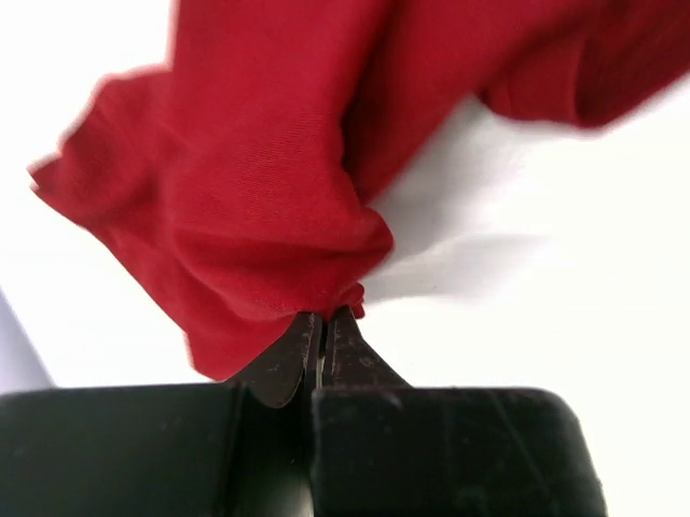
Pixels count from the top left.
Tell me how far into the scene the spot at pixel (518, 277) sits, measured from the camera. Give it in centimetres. 17.6 centimetres
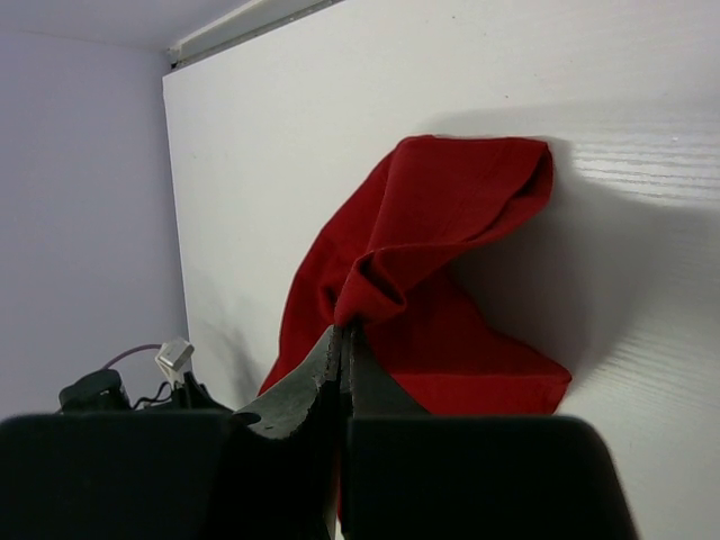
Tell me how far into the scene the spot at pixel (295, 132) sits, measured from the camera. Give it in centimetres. 45.5 centimetres
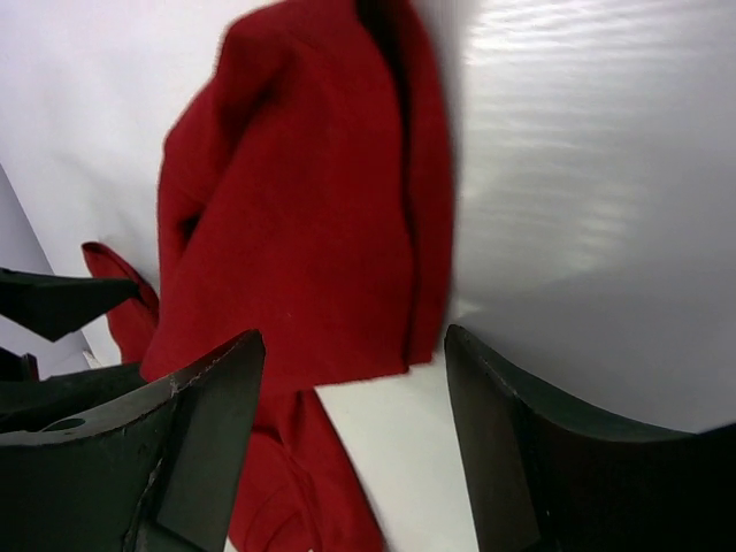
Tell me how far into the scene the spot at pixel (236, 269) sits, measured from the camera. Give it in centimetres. 18.1 centimetres
